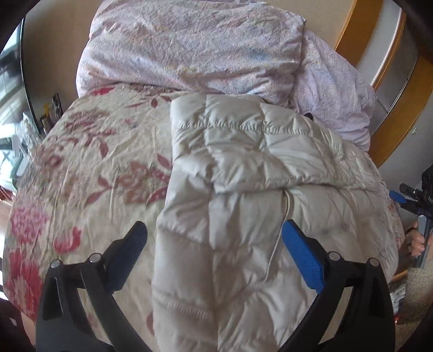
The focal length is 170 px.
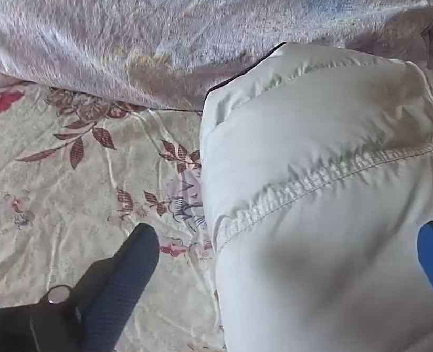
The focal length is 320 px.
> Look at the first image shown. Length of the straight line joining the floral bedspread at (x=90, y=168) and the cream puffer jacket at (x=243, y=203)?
21 centimeters.
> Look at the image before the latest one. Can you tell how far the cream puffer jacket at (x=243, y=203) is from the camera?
17 centimeters.
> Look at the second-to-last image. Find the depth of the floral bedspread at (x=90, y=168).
18 centimeters.
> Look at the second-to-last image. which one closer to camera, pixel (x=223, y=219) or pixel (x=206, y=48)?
Pixel (x=223, y=219).
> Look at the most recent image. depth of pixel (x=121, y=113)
34 centimeters.
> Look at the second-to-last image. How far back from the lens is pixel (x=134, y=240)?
8 centimeters.
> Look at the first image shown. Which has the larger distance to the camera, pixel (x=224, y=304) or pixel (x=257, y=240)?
Pixel (x=257, y=240).
